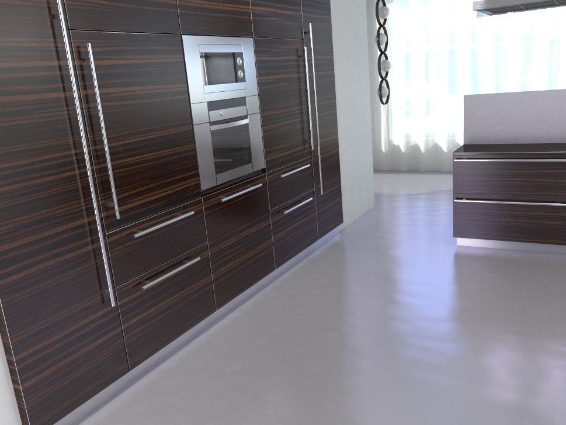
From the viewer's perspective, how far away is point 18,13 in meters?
2.20

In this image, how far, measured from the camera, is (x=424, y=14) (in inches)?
293

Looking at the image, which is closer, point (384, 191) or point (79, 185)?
point (79, 185)

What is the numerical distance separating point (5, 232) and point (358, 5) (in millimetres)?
4559

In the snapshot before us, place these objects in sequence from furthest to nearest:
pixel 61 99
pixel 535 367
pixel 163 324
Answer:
pixel 163 324
pixel 535 367
pixel 61 99

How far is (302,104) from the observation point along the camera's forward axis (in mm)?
4452

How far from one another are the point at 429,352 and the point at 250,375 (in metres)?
1.03

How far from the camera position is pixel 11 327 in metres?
2.25

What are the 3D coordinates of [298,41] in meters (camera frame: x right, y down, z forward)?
(0.13, -1.43, 4.33)

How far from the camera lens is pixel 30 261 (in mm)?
2310

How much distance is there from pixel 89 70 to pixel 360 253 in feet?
9.62

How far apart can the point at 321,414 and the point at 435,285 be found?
1716 mm

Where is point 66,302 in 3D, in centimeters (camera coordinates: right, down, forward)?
(-104, 43, 248)

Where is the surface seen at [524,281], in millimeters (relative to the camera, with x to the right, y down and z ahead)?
(1776, 506, 3814)

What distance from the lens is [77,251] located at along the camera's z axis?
8.28 feet

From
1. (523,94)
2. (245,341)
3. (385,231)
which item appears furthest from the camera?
(385,231)

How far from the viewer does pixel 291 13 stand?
422 cm

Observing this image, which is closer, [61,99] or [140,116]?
[61,99]

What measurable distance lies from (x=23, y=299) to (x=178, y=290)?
3.39 feet

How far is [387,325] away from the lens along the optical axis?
3342 mm

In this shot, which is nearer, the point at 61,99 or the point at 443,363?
the point at 61,99

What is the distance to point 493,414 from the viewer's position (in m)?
2.42

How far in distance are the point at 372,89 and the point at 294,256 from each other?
4.57 meters
